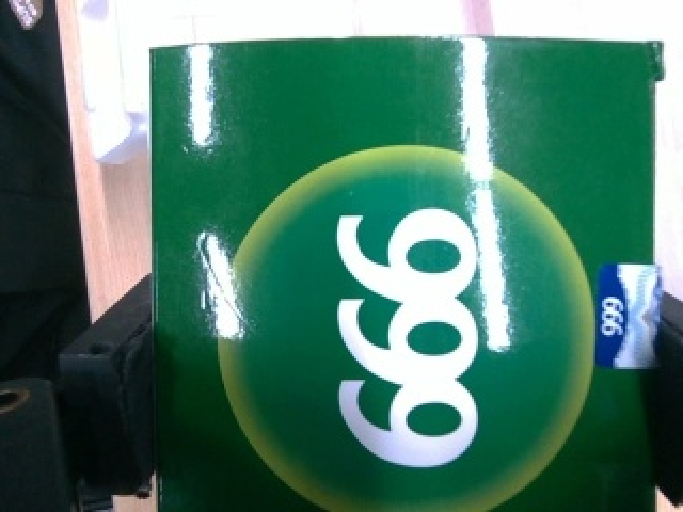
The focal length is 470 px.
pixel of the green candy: Green candy not visible
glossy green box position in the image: x=404, y=278
